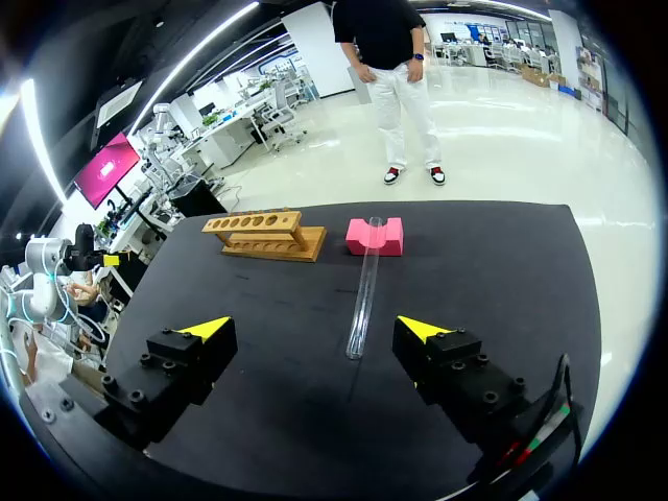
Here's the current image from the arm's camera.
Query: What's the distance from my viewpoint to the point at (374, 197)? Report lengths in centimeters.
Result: I'd estimate 160.6 cm.
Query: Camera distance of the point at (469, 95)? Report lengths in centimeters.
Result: Somewhere near 227.2 cm.
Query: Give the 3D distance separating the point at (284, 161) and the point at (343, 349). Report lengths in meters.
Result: ~2.731 m
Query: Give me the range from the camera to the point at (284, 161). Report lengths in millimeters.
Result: About 2669 mm.
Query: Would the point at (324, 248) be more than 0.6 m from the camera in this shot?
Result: no
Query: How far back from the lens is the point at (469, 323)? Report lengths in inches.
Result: Somewhere near 8.3 in.
